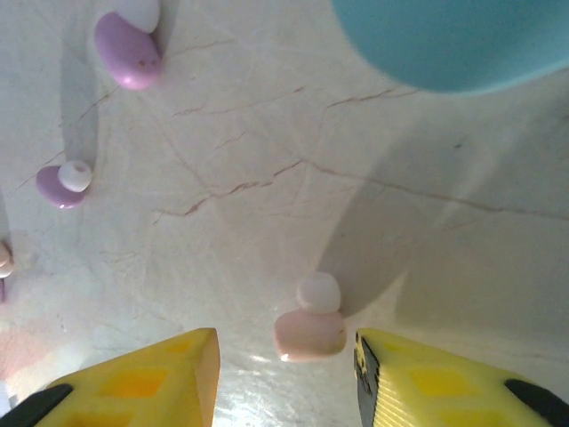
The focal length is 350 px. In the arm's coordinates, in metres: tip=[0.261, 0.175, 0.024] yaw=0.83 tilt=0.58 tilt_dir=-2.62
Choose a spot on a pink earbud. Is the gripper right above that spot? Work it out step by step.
Pink earbud: pixel (310, 328)
Where the gripper would land: (290, 342)
Gap right in the image ≈ 0.004 m
Gap up in the image ≈ 0.004 m
Image right, in the arm's axes = (cos(yaw), sin(yaw)) = (cos(0.83), sin(0.83)) = (0.675, 0.738)
Image up, in the arm's axes = (-sin(yaw), cos(yaw)) = (-0.738, 0.675)
Move = gap right * image right + gap up * image up = 0.004 * (0.675, 0.738) + 0.004 * (-0.738, 0.675) = (0.000, 0.006) m
Target = tip + move = (0.261, 0.175) + (0.000, 0.006) = (0.261, 0.181) m
Length of the move = sqrt(0.000^2 + 0.006^2) = 0.006 m
Lined up (within 0.02 m)? 0.006 < 0.02, so yes
